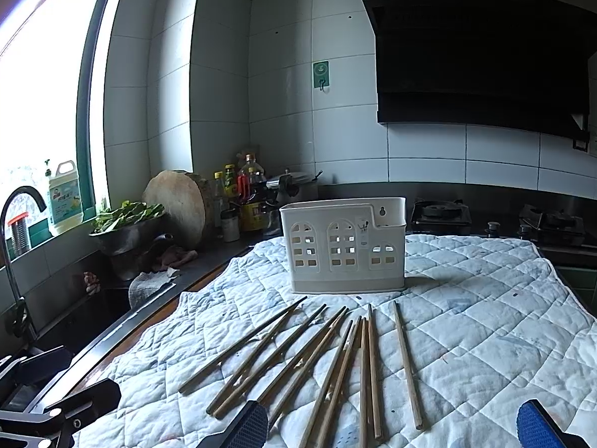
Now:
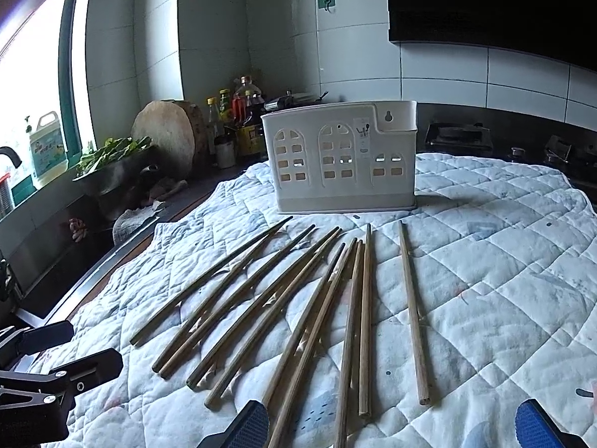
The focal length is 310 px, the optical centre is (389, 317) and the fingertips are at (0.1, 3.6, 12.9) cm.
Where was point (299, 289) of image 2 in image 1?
[320, 355]
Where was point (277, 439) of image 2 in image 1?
out of view
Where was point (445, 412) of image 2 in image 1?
[434, 434]
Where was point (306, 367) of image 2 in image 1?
[334, 410]
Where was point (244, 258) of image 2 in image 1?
[271, 330]
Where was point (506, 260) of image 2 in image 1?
[477, 329]
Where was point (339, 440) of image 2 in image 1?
out of view
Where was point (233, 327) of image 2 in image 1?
[273, 383]
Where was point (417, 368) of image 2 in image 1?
[412, 407]
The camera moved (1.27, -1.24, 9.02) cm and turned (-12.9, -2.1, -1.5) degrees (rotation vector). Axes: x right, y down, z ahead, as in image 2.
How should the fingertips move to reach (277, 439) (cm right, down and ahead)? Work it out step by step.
Match in image 1: out of view, so can't triangulate
Depth ≈ 15.2 cm
Right of the camera ≈ -6.1 cm
Down from the camera ≈ 6.7 cm
Offset = (right, down, depth) - fingertips = (-6.1, 6.7, 15.2) - (0.1, 3.6, 12.9) = (-6.2, 3.1, 2.3) cm
Is that point where the fingertips would close? no
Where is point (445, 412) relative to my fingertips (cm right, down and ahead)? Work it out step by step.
Match in image 1: (434, 434)
Lens distortion: too large to triangulate
Depth ≈ 17.1 cm
Right of the camera ≈ 3.3 cm
Down from the camera ≈ 5.5 cm
Offset = (right, down, depth) - fingertips = (3.3, 5.5, 17.1) - (0.1, 3.6, 12.9) = (3.2, 1.9, 4.2) cm
Is that point where the fingertips would close? no
